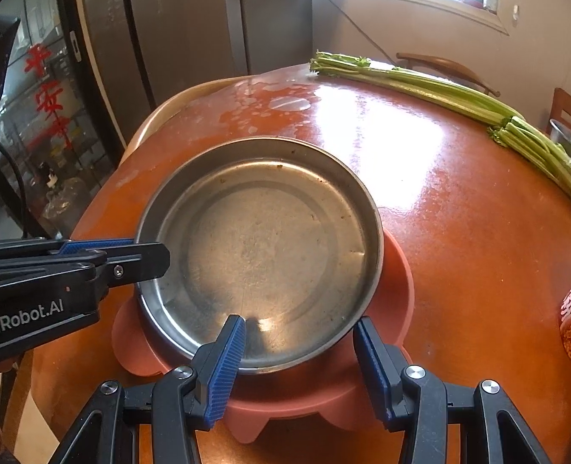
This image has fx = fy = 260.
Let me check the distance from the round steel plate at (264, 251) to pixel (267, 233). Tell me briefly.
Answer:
0.5 inches or so.
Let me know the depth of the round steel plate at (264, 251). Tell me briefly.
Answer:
Roughly 5.9 inches.
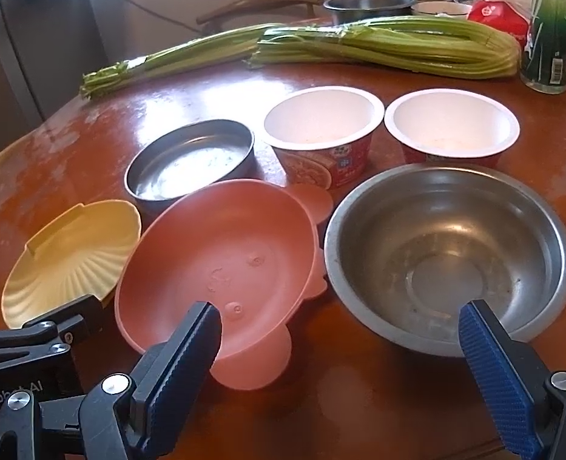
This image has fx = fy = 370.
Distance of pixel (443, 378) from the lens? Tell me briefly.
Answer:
Roughly 6.8 inches from the viewpoint.
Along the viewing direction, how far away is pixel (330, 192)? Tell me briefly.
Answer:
The depth is 11.3 inches.
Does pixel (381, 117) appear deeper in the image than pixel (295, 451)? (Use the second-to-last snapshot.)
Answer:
Yes
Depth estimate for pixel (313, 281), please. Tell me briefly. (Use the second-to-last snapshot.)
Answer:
5.4 inches.
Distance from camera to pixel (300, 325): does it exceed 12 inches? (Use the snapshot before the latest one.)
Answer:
No
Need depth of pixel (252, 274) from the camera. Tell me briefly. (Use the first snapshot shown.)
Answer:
It's roughly 5.6 inches from the lens.
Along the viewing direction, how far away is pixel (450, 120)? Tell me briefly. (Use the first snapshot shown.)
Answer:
That's 13.0 inches.
